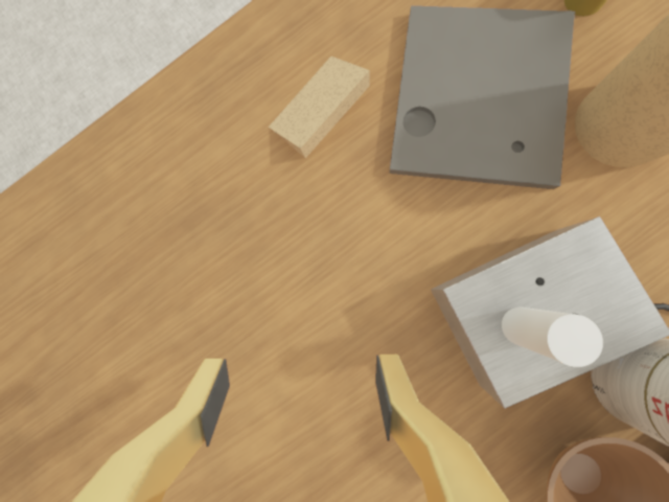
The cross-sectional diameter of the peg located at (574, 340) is 2.4 centimeters.
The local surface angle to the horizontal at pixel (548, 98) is 0 deg.
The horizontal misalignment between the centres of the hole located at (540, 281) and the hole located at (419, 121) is 15.0 centimeters.
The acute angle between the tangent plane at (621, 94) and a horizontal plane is 87 deg.
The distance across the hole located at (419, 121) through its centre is 2.7 centimeters.
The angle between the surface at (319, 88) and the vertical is 65 deg.
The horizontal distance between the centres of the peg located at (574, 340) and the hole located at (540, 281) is 3.1 centimeters.
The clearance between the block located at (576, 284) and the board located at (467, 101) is 3.3 centimeters.
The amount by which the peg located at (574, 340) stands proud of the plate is 5.8 centimeters.
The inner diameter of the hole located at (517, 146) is 1.0 centimeters.
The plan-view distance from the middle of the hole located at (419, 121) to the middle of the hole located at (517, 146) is 8.1 centimeters.
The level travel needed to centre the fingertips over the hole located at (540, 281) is 14.3 centimeters.
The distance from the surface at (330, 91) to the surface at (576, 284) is 23.6 centimeters.
